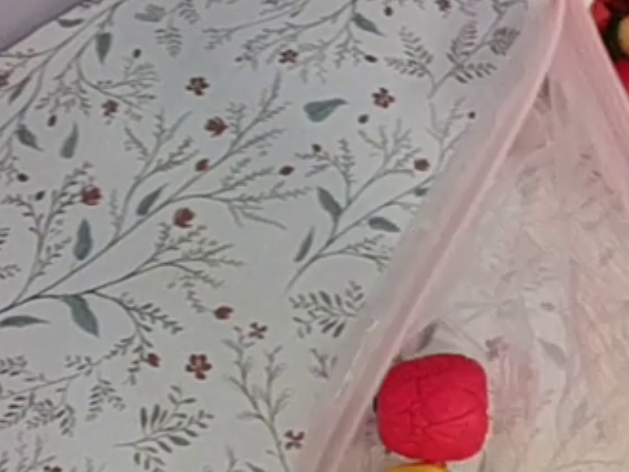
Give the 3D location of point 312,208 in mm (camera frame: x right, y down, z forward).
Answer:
(-1, -19, 451)

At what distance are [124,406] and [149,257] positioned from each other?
104mm

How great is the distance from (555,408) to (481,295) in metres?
0.09

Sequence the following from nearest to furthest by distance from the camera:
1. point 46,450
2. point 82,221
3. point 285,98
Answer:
point 46,450 → point 82,221 → point 285,98

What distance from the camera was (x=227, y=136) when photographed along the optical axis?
471 millimetres

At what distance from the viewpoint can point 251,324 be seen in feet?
1.40

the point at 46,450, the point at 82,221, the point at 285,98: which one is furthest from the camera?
the point at 285,98

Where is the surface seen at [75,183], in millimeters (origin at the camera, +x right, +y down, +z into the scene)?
(-179, -39, 461)

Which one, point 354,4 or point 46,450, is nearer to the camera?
point 46,450

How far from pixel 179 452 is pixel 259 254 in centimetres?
14.4

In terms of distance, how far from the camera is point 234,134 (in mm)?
470

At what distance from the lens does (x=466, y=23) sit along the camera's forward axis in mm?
500

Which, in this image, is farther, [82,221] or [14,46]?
[14,46]

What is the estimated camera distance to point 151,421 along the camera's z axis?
406 mm

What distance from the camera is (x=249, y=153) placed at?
18.32 inches

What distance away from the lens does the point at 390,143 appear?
0.47 m

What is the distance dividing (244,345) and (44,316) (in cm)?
14.5

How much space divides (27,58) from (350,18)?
27.4 cm

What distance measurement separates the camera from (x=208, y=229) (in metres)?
0.45

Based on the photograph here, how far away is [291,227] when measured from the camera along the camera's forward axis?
1.467 ft

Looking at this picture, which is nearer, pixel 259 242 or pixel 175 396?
pixel 175 396

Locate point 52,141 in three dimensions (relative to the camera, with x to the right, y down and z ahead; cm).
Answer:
(-20.4, -7.3, 47.3)

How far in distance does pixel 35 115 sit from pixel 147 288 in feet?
0.58
